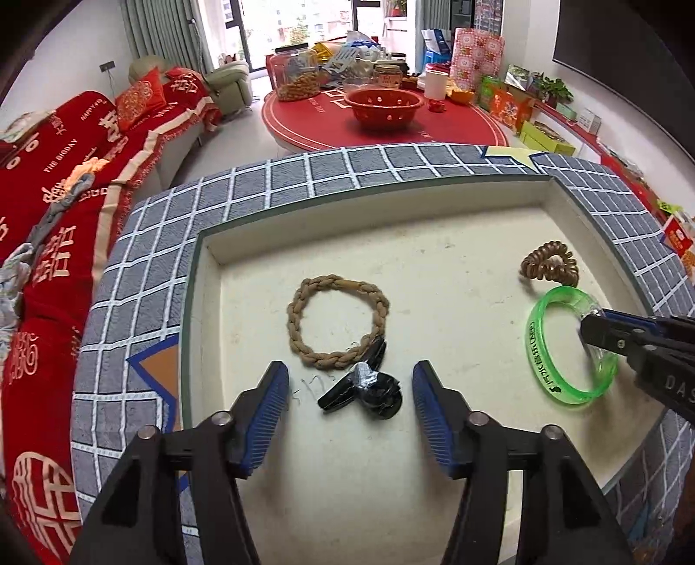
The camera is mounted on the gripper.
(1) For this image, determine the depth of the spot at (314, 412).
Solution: about 122 mm
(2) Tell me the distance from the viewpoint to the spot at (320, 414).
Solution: about 121 mm
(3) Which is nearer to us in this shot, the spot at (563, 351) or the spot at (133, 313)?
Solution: the spot at (563, 351)
